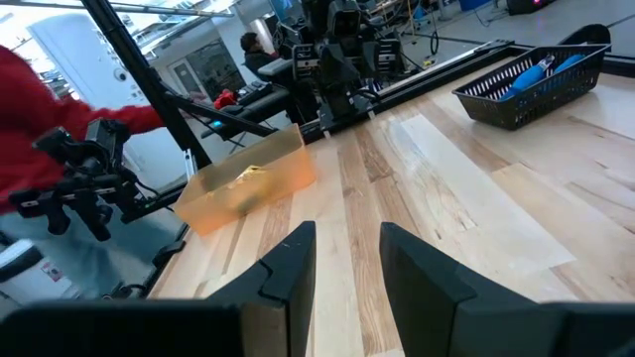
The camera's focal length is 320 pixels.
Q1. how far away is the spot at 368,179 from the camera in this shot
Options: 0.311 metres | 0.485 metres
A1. 0.485 metres

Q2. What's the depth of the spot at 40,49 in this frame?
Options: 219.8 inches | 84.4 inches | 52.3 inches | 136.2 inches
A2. 136.2 inches

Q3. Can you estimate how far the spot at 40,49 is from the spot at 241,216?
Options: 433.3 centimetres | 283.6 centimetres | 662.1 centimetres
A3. 433.3 centimetres

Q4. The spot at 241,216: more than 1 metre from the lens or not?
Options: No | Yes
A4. No

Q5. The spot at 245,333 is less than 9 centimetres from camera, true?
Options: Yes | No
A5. Yes

